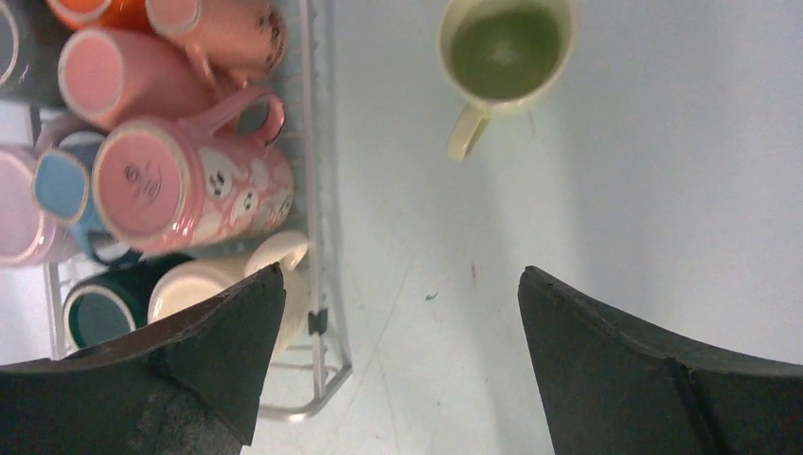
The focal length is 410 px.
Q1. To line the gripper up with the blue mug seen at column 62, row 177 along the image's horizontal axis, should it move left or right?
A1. left

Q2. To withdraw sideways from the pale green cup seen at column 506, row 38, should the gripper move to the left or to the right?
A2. left

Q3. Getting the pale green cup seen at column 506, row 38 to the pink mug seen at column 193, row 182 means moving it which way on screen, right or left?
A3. left

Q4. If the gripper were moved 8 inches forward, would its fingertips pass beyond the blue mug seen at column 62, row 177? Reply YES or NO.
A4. YES

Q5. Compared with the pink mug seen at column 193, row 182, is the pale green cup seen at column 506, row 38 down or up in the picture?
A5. up

